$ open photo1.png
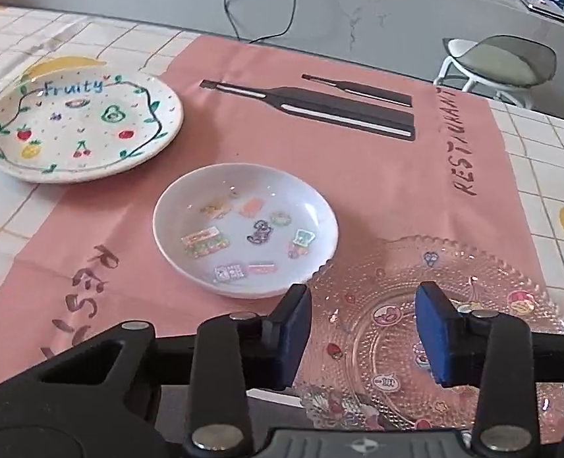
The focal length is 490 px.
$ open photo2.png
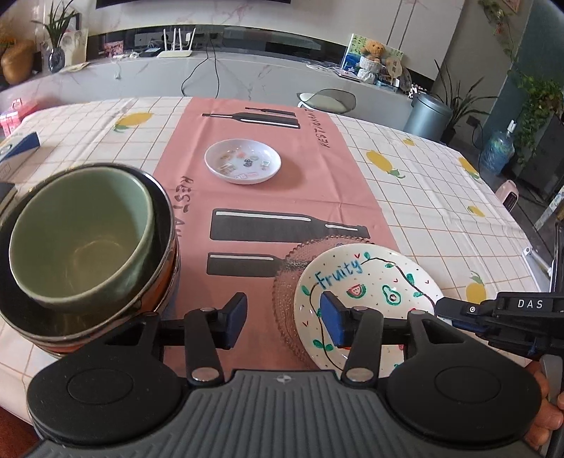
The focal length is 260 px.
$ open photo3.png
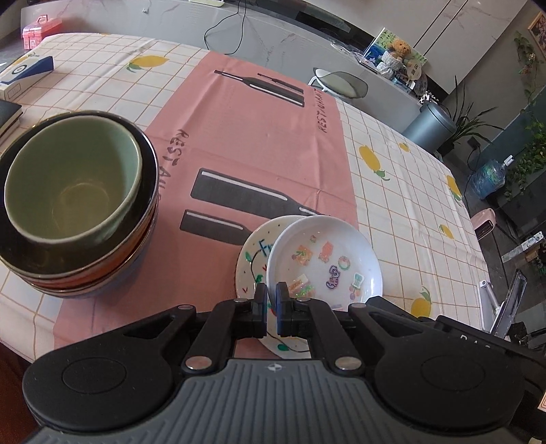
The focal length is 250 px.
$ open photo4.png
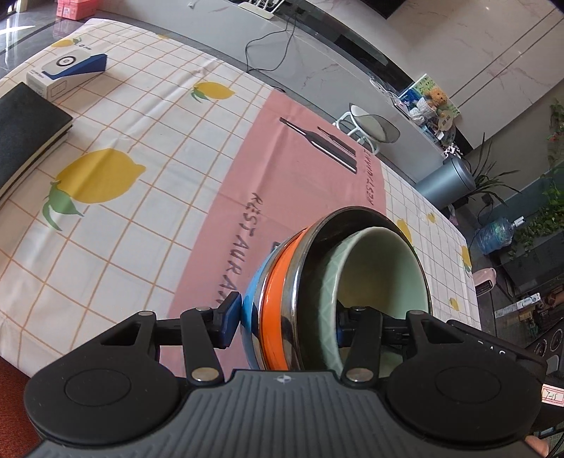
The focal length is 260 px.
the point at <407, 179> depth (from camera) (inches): 62.4
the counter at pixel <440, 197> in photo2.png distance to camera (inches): 15.6
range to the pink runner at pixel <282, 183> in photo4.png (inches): 14.0
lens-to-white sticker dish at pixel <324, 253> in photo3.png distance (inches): 7.2
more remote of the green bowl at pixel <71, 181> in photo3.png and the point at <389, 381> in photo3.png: green bowl at pixel <71, 181> in photo3.png
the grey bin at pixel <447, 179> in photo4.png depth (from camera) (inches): 53.8
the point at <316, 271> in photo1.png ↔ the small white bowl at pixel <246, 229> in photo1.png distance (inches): 1.9
